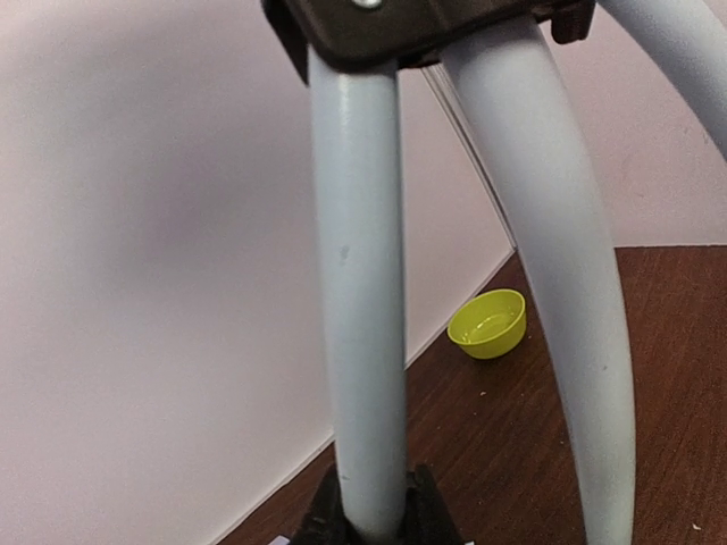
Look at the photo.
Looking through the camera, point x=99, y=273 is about 0.397 m away.
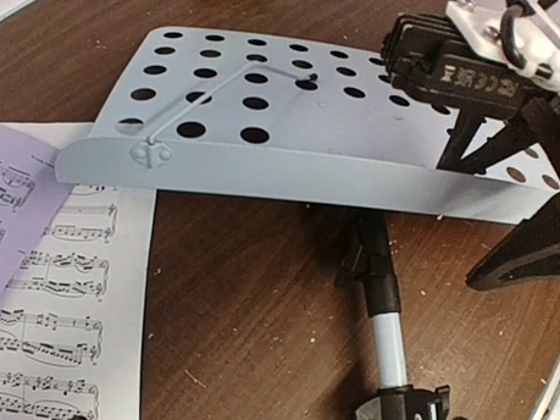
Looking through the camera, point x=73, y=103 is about 0.348 m away.
